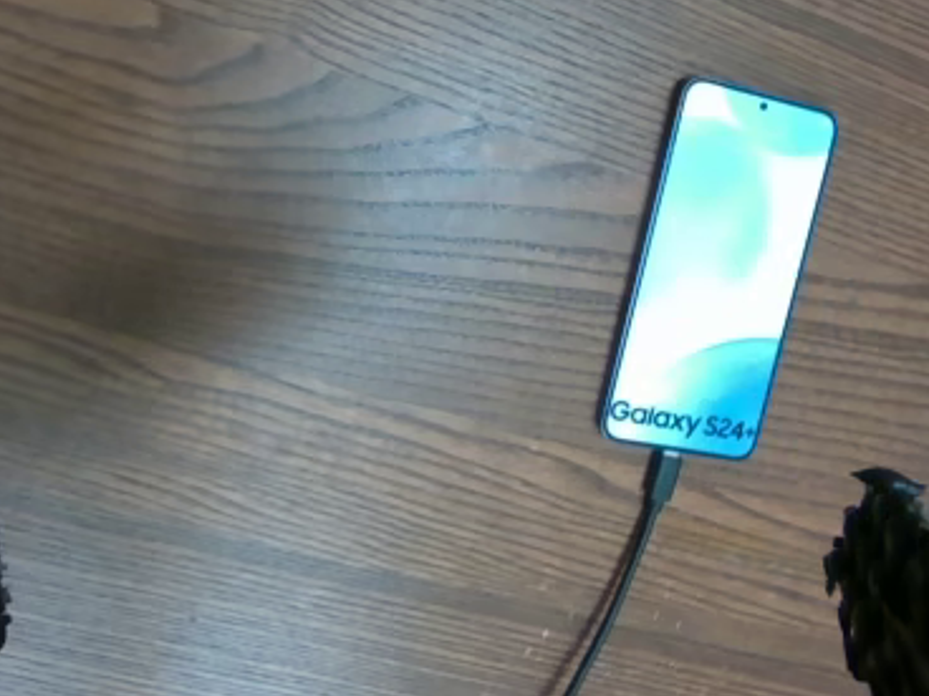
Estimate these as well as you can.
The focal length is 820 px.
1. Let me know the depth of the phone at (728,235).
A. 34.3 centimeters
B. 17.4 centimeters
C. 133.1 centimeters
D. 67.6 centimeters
A
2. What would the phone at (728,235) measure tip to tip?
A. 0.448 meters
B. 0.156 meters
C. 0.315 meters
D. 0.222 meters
B
